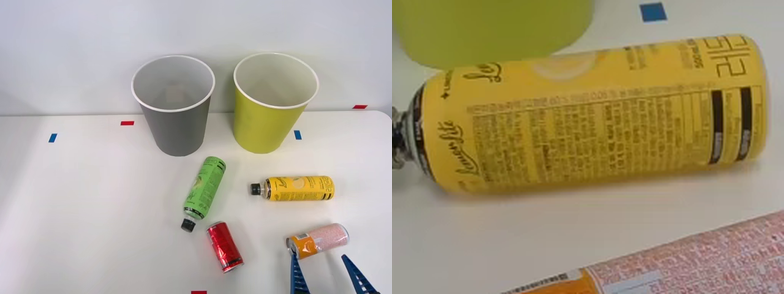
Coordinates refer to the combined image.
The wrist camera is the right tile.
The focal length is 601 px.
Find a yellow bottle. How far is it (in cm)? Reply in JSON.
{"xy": [571, 118], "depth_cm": 27.6}
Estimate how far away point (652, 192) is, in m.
0.30
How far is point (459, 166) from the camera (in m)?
0.28
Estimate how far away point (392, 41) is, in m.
0.50
